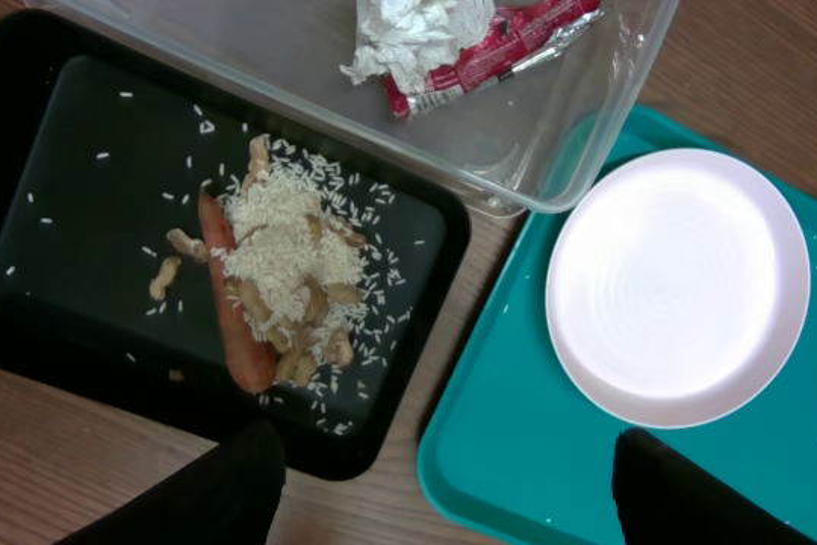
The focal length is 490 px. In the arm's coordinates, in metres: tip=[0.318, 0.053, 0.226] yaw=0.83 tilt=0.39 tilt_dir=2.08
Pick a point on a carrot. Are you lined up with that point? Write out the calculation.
Carrot: at (248, 355)
Where the gripper would land: (403, 294)
Gap right in the picture ≈ -0.093 m
Gap up in the picture ≈ -0.033 m
Picture right, in the arm's axes = (cos(yaw), sin(yaw)) = (cos(0.83), sin(0.83)) = (0.675, 0.738)
Picture up, in the arm's axes = (-sin(yaw), cos(yaw)) = (-0.738, 0.675)
Move = gap right · picture right + gap up · picture up = -0.093 · (0.675, 0.738) + (-0.033) · (-0.738, 0.675) = (-0.038, -0.091) m
Target = tip + move = (0.318, 0.053) + (-0.038, -0.091) = (0.280, -0.038) m
Length of the move = √((-0.038)² + (-0.091)²) = 0.099 m
Lined up (within 0.02 m)? 0.099 ≥ 0.02, so no
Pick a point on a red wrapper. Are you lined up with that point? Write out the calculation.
Red wrapper: at (525, 24)
Where the gripper would land: (403, 294)
Gap right in the picture ≈ 0.069 m
Gap up in the picture ≈ 0.163 m
Picture right, in the arm's axes = (cos(yaw), sin(yaw)) = (cos(0.83), sin(0.83)) = (0.675, 0.738)
Picture up, in the arm's axes = (-sin(yaw), cos(yaw)) = (-0.738, 0.675)
Move = gap right · picture right + gap up · picture up = 0.069 · (0.675, 0.738) + 0.163 · (-0.738, 0.675) = (-0.074, 0.161) m
Target = tip + move = (0.318, 0.053) + (-0.074, 0.161) = (0.244, 0.214) m
Length of the move = √((-0.074)² + 0.161²) = 0.177 m
Lined up (within 0.02 m)? 0.177 ≥ 0.02, so no
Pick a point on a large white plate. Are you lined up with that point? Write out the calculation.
Large white plate: at (680, 273)
Where the gripper would land: (403, 294)
Gap right in the picture ≈ 0.190 m
Gap up in the picture ≈ 0.016 m
Picture right, in the arm's axes = (cos(yaw), sin(yaw)) = (cos(0.83), sin(0.83)) = (0.675, 0.738)
Picture up, in the arm's axes = (-sin(yaw), cos(yaw)) = (-0.738, 0.675)
Move = gap right · picture right + gap up · picture up = 0.190 · (0.675, 0.738) + 0.016 · (-0.738, 0.675) = (0.116, 0.151) m
Target = tip + move = (0.318, 0.053) + (0.116, 0.151) = (0.434, 0.204) m
Length of the move = √(0.116² + 0.151²) = 0.190 m
Lined up (within 0.02 m)? 0.190 ≥ 0.02, so no
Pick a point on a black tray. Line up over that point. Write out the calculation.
Black tray: at (50, 115)
Where the gripper would land: (403, 294)
Gap right in the picture ≈ -0.210 m
Gap up in the picture ≈ 0.107 m
Picture right, in the arm's axes = (cos(yaw), sin(yaw)) = (cos(0.83), sin(0.83)) = (0.675, 0.738)
Picture up, in the arm's axes = (-sin(yaw), cos(yaw)) = (-0.738, 0.675)
Move = gap right · picture right + gap up · picture up = -0.210 · (0.675, 0.738) + 0.107 · (-0.738, 0.675) = (-0.221, -0.083) m
Target = tip + move = (0.318, 0.053) + (-0.221, -0.083) = (0.097, -0.030) m
Length of the move = √((-0.221)² + (-0.083)²) = 0.236 m
Lined up before moving (within 0.02 m)? 0.236 ≥ 0.02, so no
